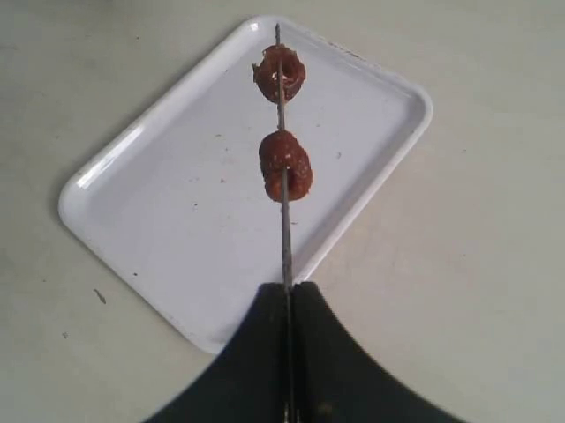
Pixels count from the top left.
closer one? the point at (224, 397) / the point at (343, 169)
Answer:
The point at (224, 397)
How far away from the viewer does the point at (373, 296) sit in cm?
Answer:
Approximately 29.0 cm
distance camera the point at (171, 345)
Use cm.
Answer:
Approximately 28.7 cm
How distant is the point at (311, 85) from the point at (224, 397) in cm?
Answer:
Approximately 33.1 cm
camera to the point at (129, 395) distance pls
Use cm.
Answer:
Approximately 27.5 cm
